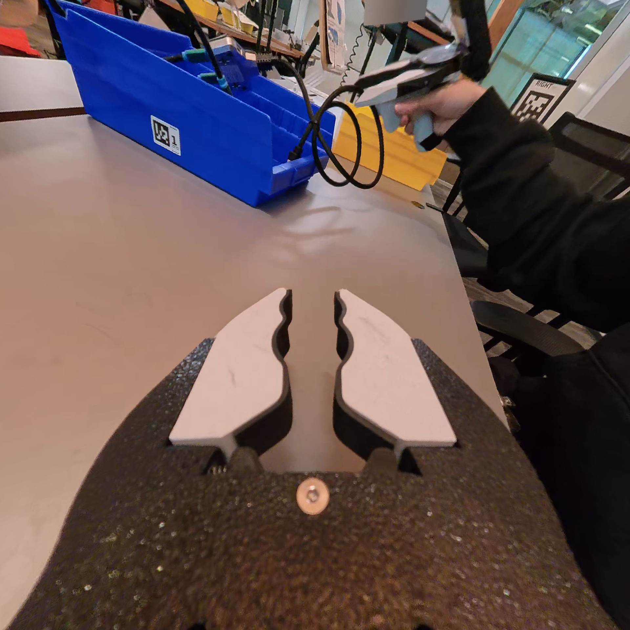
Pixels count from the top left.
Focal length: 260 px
The surface at (x=223, y=9) sits deeper in the scene than the surface at (x=86, y=218), by 240.3 cm.
The camera is separated from the surface at (x=161, y=85) by 28.7 cm.
The camera depth at the surface at (x=26, y=609) is 4.0 cm.
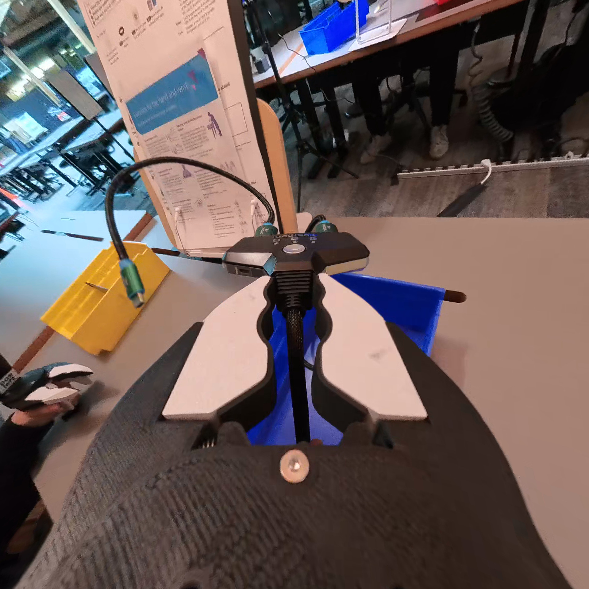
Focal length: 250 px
The surface at (x=349, y=40) sits deeper in the scene than the surface at (x=31, y=341), by 45.7 cm.
The camera is separated from the surface at (x=518, y=461) by 26.3 cm.
The camera depth at the surface at (x=116, y=206) is 351.9 cm.
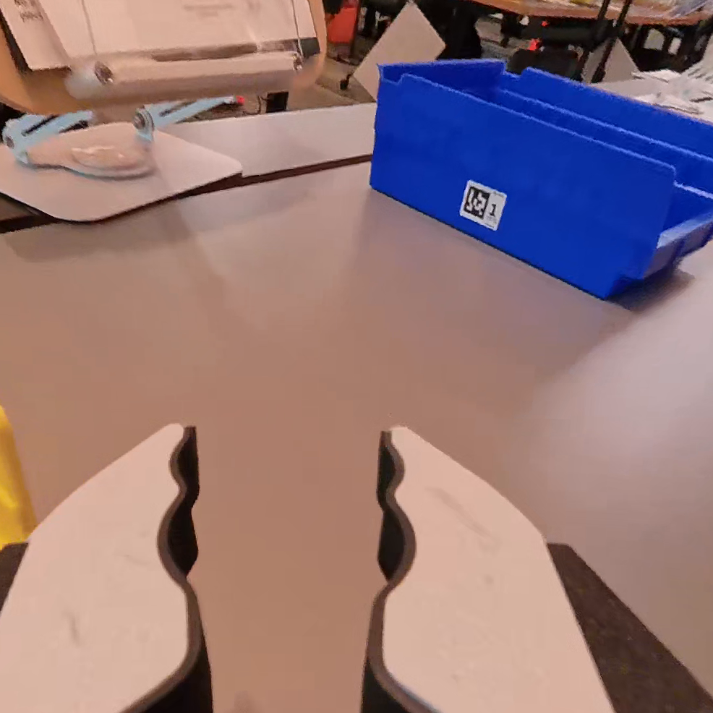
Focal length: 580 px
The surface at (x=109, y=98) sits deeper in the scene than the surface at (x=264, y=474), by 13.6 cm.
The camera is separated from the surface at (x=691, y=85) by 168.4 cm.
The camera depth at the surface at (x=128, y=252) is 43.6 cm.
